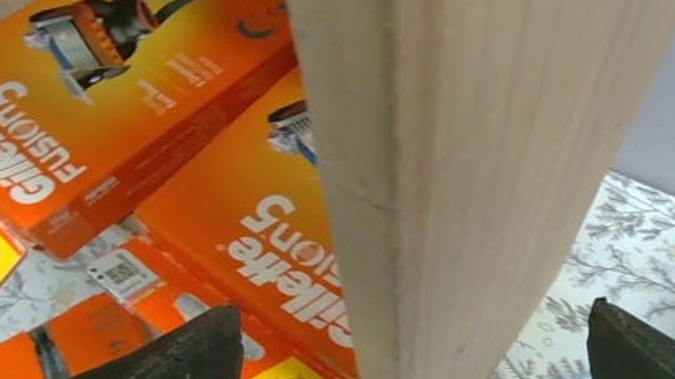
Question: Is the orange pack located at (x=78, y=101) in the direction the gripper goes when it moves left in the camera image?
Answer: Yes.

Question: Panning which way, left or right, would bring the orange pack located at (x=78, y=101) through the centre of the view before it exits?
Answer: Left.

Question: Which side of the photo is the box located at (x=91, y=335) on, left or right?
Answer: Left.

